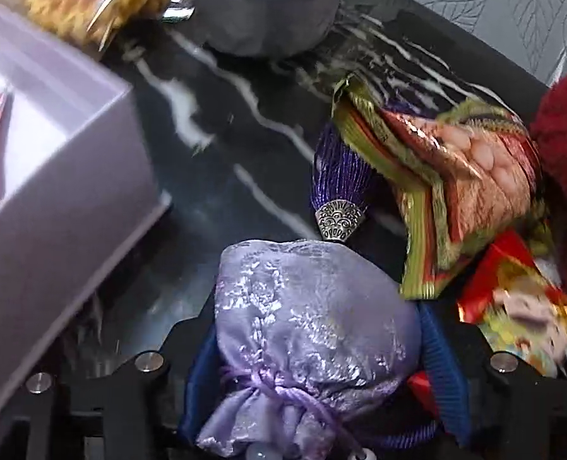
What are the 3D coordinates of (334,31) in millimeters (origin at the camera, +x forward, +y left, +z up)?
(215, -30, 122)

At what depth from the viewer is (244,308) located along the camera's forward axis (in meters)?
0.092

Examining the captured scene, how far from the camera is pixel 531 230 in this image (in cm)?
10.8

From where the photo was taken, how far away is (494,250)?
0.102 meters

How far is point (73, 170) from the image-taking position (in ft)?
0.310

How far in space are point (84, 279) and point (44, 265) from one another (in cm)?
2.2

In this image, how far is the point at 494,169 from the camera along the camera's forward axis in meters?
0.101

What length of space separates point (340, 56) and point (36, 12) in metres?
0.185

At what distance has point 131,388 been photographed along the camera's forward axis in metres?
0.072

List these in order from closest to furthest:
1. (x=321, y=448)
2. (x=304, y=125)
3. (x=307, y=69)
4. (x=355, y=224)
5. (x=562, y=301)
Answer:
(x=321, y=448), (x=562, y=301), (x=355, y=224), (x=304, y=125), (x=307, y=69)

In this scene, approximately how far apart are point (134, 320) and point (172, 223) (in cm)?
4.1

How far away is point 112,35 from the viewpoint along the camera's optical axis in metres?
0.180

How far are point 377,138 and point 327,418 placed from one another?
0.246ft

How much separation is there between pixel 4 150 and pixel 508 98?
0.283 m

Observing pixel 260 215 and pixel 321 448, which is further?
pixel 260 215

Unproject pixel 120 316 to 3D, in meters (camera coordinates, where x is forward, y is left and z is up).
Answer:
(0.126, 0.057, -0.031)

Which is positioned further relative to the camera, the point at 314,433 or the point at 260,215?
the point at 260,215

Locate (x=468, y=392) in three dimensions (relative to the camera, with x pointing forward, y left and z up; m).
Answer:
(0.070, -0.037, -0.035)

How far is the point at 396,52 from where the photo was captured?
21.0 centimetres

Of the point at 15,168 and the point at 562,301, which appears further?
the point at 15,168

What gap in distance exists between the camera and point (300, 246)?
4.24 inches

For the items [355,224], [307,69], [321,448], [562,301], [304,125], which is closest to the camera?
[321,448]

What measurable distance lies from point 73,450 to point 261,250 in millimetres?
71
